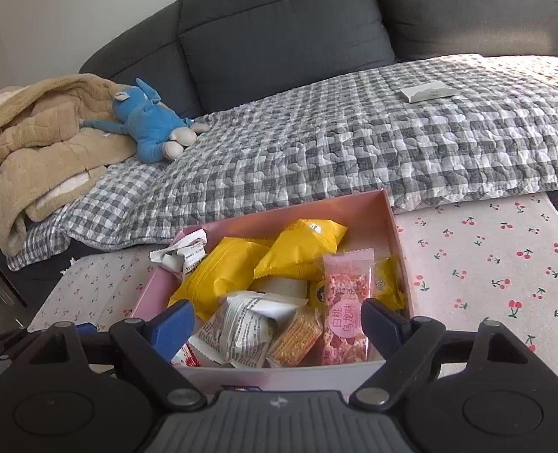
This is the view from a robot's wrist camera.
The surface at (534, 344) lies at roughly 17 cm from the camera.
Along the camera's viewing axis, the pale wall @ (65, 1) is 92 cm out.
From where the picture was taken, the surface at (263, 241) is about 34 cm away.
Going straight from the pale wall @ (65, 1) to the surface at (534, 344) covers 177 cm.
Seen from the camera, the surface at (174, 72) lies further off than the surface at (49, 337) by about 79 cm.
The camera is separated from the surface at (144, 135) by 72 cm.
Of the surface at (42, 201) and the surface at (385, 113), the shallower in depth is the surface at (385, 113).
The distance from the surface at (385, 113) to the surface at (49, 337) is 43 cm.
